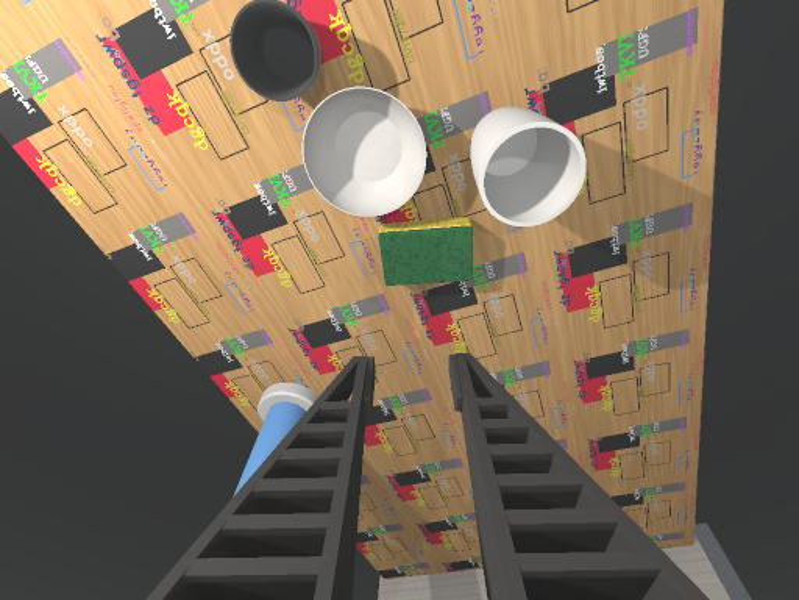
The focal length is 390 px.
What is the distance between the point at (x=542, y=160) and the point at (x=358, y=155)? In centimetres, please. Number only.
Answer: 16.7
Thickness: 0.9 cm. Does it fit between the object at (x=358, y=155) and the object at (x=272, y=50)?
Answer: yes
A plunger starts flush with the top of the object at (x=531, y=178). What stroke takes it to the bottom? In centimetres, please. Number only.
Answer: 10.2
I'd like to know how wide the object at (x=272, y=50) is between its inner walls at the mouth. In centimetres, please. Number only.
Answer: 6.1
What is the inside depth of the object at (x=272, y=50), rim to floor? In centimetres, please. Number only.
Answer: 4.6
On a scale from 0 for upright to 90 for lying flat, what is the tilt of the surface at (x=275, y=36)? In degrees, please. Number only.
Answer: 89
